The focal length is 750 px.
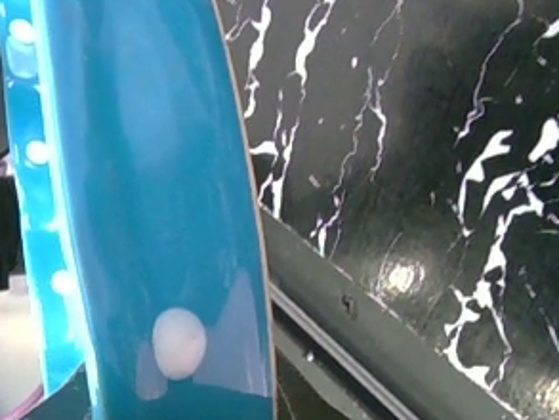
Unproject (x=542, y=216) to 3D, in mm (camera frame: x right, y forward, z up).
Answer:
(87, 257, -3)

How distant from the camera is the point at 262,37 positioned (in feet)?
1.191

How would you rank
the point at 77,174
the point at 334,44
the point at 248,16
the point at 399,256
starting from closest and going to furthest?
1. the point at 77,174
2. the point at 399,256
3. the point at 334,44
4. the point at 248,16

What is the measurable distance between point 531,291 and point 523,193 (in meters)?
0.033

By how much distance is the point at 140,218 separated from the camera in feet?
0.274

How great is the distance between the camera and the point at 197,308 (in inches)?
3.49

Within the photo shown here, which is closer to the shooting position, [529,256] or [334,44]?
[529,256]

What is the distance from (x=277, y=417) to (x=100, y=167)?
0.140 ft

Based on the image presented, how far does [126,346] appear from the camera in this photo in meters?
0.080

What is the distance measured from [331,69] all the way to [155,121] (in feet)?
0.823

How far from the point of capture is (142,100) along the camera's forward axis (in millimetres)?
87

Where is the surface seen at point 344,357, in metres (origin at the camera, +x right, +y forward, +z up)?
(0.028, 0.328, -0.065)

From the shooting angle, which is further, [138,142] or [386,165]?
[386,165]

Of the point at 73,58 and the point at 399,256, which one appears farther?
the point at 399,256

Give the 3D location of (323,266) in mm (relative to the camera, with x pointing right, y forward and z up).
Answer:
(19, 335, -25)

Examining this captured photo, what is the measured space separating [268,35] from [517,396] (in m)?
0.197

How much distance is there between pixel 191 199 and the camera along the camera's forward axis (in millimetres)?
89

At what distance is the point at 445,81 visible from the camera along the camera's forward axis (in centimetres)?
28.6

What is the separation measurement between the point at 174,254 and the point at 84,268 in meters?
0.012

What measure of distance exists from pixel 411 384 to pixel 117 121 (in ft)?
0.793

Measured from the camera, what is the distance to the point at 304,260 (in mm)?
345

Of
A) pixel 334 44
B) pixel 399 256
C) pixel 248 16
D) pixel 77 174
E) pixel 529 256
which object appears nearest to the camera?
pixel 77 174

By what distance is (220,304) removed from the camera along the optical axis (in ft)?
0.300
